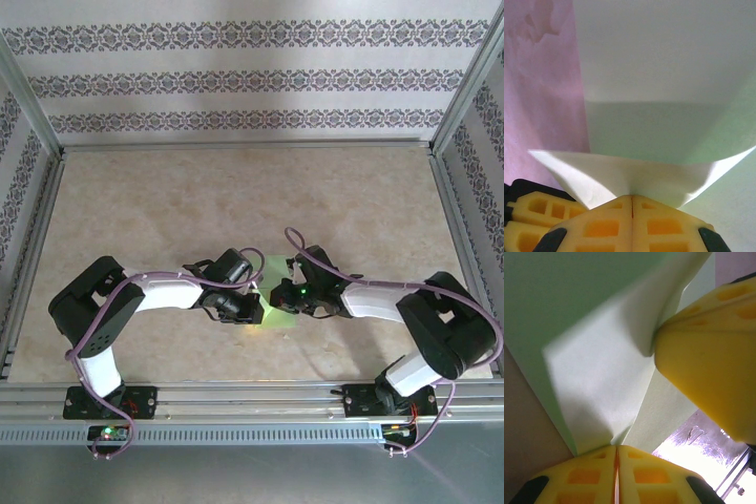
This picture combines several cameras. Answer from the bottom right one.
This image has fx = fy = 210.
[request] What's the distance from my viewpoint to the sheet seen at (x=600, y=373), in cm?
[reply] 7.3
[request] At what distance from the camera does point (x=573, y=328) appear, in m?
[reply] 0.062
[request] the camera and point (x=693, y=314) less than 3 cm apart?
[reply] no
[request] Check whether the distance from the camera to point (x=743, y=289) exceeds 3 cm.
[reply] yes
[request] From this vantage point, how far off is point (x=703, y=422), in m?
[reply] 0.144
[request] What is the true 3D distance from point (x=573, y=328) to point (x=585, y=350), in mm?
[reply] 8
